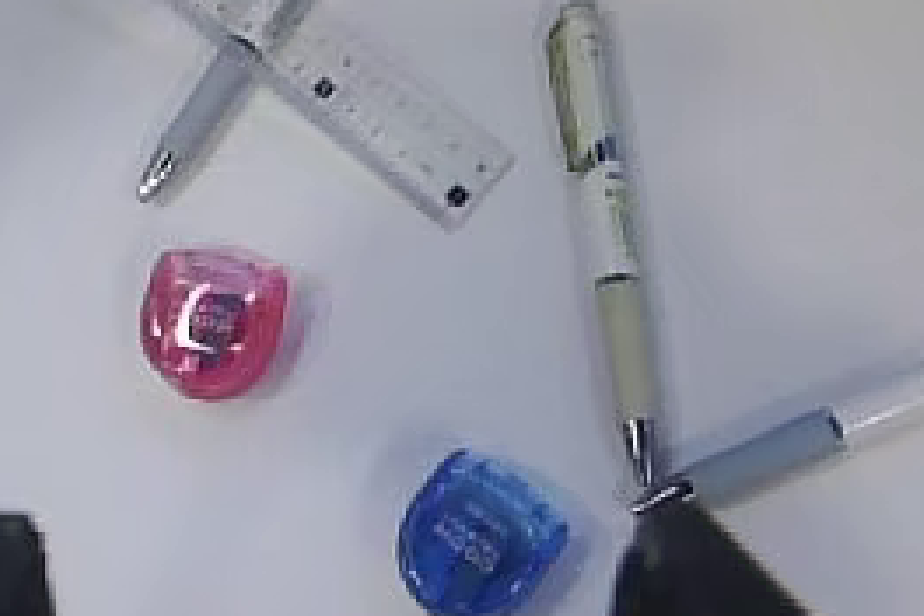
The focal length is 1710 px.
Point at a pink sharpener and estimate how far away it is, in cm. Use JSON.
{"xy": [211, 316], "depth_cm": 46.2}
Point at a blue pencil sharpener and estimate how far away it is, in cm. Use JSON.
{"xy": [484, 533], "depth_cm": 42.9}
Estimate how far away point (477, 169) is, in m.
0.484
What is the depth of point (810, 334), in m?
0.454
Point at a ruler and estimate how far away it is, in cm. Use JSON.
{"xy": [327, 71], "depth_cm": 50.0}
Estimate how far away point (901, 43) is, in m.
0.479
